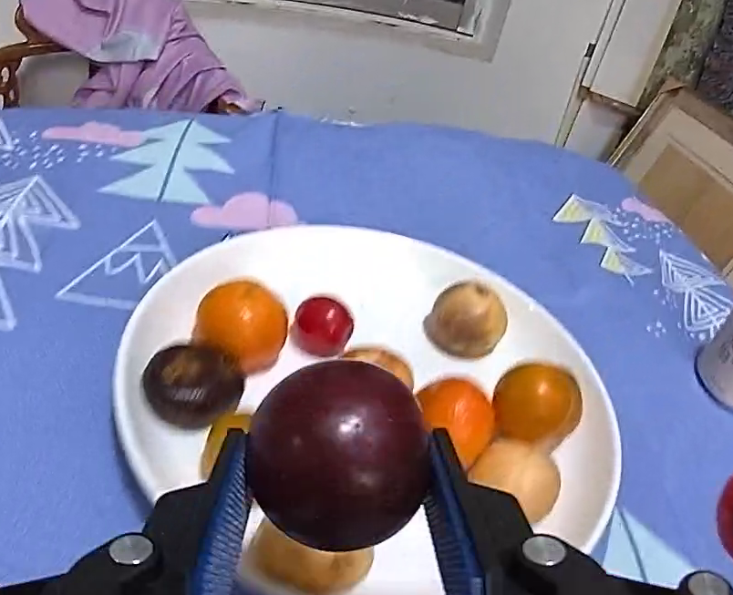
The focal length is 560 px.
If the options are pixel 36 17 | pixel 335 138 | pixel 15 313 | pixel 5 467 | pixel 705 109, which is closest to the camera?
pixel 5 467

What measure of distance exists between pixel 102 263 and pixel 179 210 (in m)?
0.08

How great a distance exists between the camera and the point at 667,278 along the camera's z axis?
0.50 meters

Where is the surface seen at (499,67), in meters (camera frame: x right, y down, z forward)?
(0.360, -0.614, 1.386)

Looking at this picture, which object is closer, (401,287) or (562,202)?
(401,287)

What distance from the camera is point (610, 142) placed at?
156.9cm

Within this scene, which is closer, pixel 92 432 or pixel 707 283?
pixel 92 432

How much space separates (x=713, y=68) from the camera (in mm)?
1332

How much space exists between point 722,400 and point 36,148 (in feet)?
1.99

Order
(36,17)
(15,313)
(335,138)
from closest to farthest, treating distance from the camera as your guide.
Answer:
(15,313)
(335,138)
(36,17)

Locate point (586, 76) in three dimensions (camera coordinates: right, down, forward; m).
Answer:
(0.629, -0.623, 1.417)

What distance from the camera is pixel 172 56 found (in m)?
0.90

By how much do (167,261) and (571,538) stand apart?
28.4 cm

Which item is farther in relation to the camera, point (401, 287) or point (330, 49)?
point (330, 49)

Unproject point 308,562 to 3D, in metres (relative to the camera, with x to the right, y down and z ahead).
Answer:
(-0.019, 0.091, 0.177)

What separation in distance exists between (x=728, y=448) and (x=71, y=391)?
1.408 feet

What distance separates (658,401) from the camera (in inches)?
14.18

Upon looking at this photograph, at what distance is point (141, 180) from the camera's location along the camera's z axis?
1.343ft

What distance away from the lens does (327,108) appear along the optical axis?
137.9 cm

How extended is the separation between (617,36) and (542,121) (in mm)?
345

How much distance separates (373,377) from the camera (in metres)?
0.11

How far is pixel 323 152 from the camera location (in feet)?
1.67

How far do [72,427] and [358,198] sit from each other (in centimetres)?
30.1
